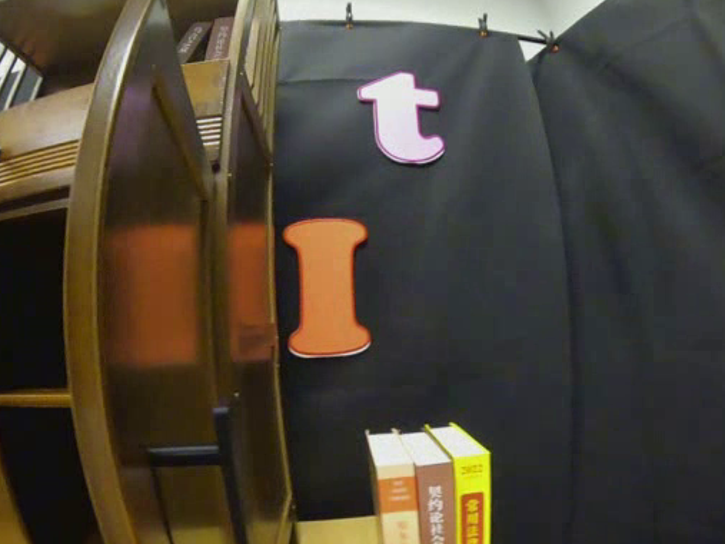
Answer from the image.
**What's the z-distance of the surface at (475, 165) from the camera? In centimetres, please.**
It's roughly 99.8 cm from the lens.

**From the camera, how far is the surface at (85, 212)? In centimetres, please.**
The camera is 11.6 cm from the surface at (85, 212).

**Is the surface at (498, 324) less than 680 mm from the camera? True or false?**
False

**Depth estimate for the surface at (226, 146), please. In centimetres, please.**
The surface at (226, 146) sits about 40.7 cm away.

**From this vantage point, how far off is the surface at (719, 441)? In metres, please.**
0.534 m or so.

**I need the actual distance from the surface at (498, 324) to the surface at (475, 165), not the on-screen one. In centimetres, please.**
Around 41.0 cm.

